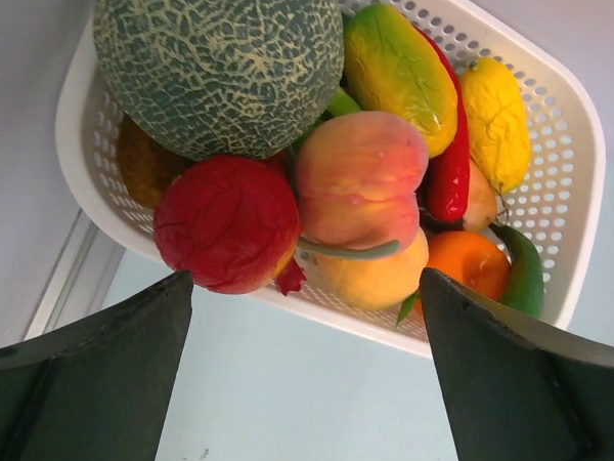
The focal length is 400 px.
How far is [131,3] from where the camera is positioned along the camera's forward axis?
150 millimetres

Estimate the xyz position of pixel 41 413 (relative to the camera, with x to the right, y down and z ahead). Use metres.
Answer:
(-0.044, 0.030, 0.066)

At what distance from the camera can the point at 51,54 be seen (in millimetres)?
172

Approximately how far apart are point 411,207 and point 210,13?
0.400 ft

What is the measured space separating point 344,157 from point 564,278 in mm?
215

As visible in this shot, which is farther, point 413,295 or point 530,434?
point 413,295

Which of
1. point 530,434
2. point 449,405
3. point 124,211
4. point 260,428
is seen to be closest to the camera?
point 530,434

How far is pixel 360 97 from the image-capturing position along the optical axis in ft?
0.87

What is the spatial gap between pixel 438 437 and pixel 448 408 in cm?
25.8

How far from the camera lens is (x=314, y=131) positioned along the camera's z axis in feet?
0.67

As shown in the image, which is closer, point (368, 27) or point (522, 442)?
point (522, 442)

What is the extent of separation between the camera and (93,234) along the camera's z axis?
0.29 meters

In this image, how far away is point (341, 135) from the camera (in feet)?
0.63

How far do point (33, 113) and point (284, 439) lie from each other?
26.5cm

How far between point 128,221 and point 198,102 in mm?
84

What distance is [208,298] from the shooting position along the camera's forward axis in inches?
11.37

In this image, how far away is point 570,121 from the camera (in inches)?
12.41

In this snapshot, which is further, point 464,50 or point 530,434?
point 464,50

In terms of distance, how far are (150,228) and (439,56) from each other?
8.84 inches

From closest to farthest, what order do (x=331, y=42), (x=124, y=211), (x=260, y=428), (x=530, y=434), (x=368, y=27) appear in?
(x=530, y=434), (x=331, y=42), (x=124, y=211), (x=368, y=27), (x=260, y=428)

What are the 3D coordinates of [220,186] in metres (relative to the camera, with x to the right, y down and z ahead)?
(-0.037, -0.019, 0.172)

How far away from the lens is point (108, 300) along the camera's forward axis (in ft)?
0.89

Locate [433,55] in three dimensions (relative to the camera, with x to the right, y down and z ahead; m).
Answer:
(0.081, -0.112, 0.255)
